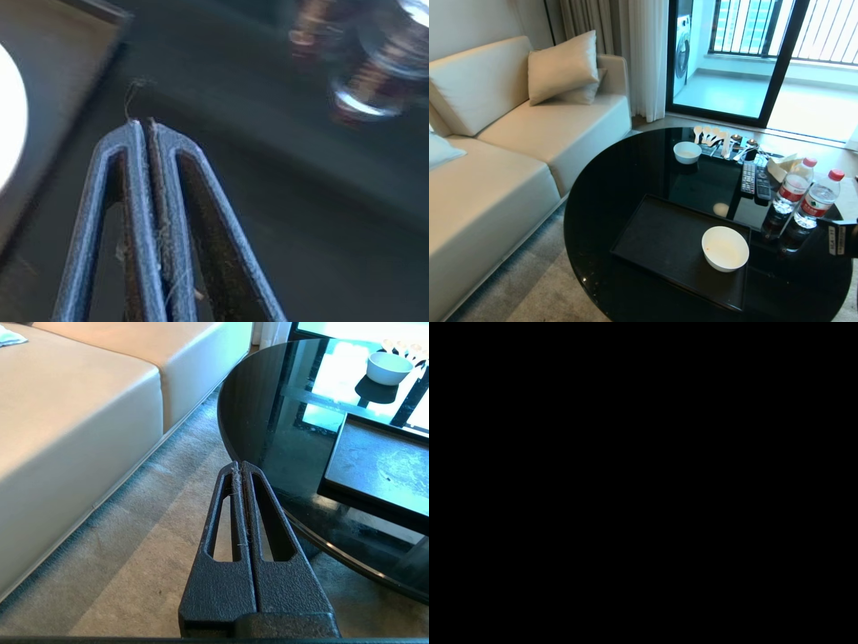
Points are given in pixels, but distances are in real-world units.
(1) What's the length of the vector from the spot at pixel <47, 0> to the spot at pixel <314, 90>?
Solution: Looks like 16.3 cm.
(2) What's the depth of the spot at pixel <47, 0> in this frame?
Solution: Its depth is about 39.0 cm.
(3) dist the spot at pixel <282, 34> to the spot at pixel <295, 202>?
Solution: The distance is about 10.1 cm.
